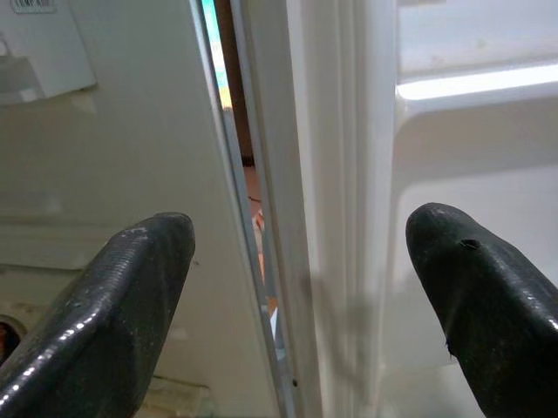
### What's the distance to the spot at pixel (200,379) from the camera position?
39.8 centimeters

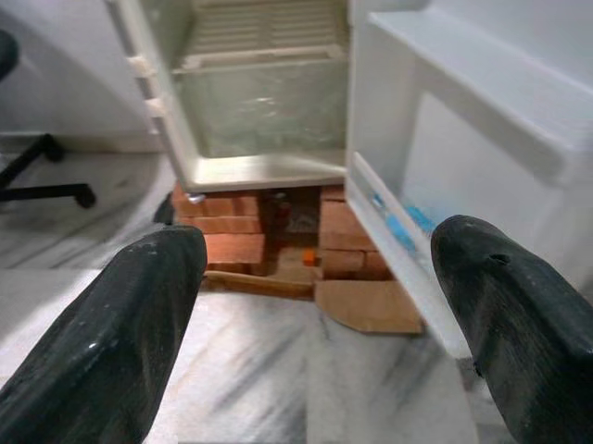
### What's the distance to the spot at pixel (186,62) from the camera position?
75.5 centimeters

